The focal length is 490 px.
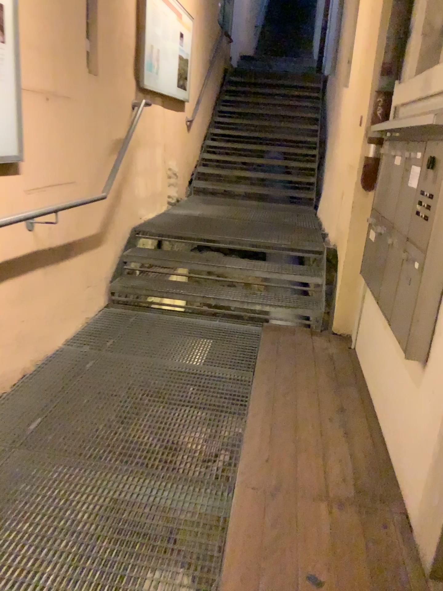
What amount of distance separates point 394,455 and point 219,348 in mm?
1343

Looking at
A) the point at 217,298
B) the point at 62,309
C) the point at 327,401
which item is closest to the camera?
the point at 327,401

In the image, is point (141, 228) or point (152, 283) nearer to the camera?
point (152, 283)

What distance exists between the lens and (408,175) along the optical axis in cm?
203

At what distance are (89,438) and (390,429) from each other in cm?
135

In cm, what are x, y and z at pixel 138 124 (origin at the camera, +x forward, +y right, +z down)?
(423, -71, -142)

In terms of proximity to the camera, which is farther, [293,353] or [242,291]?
[242,291]

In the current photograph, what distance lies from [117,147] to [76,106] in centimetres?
63

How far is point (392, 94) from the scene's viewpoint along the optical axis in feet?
8.80

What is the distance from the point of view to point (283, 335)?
3.46 meters

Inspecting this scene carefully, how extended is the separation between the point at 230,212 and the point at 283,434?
293 centimetres

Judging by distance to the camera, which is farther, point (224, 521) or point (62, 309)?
point (62, 309)

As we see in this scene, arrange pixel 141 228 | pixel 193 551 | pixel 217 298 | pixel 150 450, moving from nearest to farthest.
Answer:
pixel 193 551 → pixel 150 450 → pixel 217 298 → pixel 141 228

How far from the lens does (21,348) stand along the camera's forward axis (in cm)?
255

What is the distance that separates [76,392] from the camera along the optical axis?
251 cm

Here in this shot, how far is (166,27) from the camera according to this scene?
4.54 metres

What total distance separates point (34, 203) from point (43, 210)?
0.29 ft

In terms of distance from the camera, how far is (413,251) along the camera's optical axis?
1.85 m

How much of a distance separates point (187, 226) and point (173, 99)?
152 centimetres

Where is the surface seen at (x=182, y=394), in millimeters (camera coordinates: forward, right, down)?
(2588, -203, 560)

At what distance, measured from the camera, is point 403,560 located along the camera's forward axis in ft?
5.35

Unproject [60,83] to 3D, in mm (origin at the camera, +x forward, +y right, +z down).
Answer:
(2795, -919, -1177)

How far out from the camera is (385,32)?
2.90m
